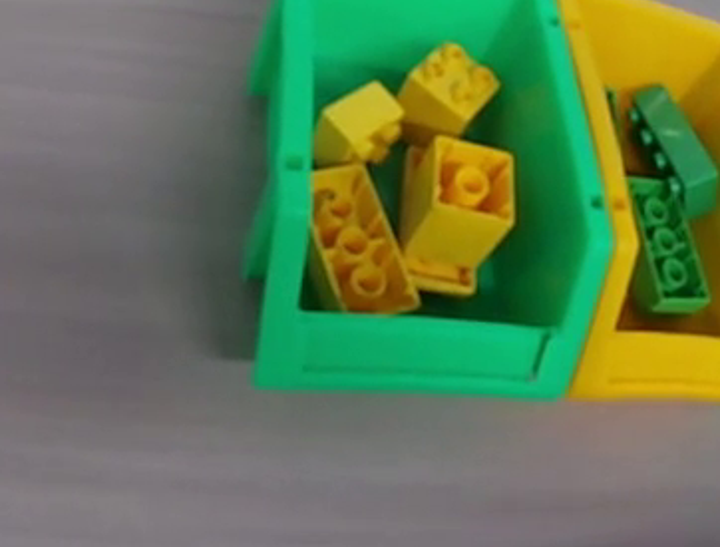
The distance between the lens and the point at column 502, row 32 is 360mm.
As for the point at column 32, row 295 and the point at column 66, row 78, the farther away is the point at column 66, row 78.
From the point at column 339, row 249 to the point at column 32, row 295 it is 117mm.
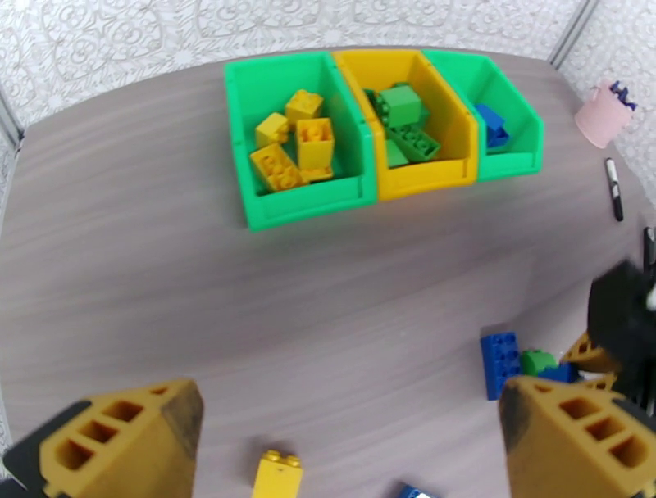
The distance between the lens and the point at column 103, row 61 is 355mm.
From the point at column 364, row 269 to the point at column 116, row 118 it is 379mm.
